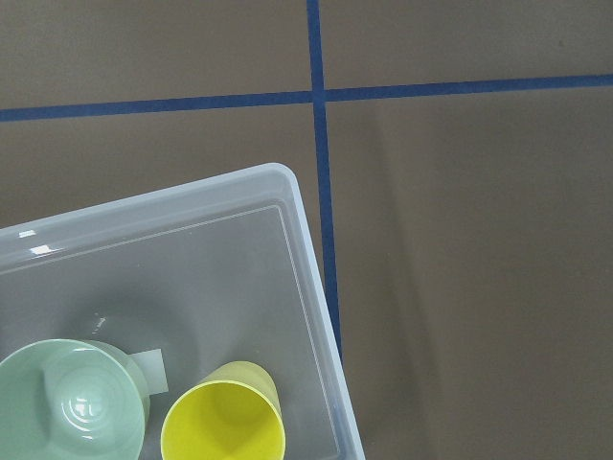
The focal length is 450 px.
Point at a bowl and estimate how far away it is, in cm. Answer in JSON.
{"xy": [71, 402], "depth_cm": 34.8}
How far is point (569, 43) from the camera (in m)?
0.369
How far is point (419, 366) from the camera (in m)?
0.361
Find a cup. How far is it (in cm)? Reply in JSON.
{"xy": [222, 422], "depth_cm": 35.0}
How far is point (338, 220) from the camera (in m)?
0.362
